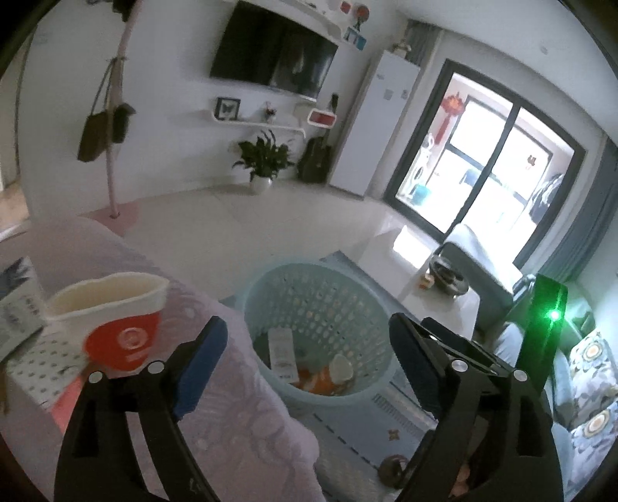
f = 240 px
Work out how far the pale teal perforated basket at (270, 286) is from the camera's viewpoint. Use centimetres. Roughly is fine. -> 40 centimetres
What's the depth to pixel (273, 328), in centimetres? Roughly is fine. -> 49 centimetres
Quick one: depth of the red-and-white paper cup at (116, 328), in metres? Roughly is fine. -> 0.11 metres
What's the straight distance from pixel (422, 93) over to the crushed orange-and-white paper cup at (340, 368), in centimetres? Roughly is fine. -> 289 centimetres
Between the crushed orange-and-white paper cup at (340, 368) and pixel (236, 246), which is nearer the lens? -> the crushed orange-and-white paper cup at (340, 368)
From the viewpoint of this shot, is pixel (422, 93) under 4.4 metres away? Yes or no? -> yes
